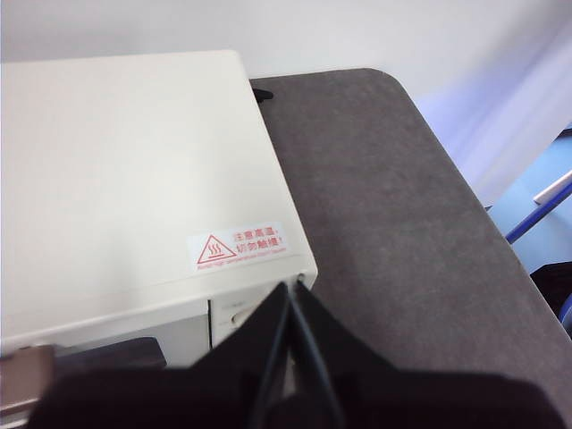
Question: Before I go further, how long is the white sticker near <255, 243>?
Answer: ~2.2 inches.

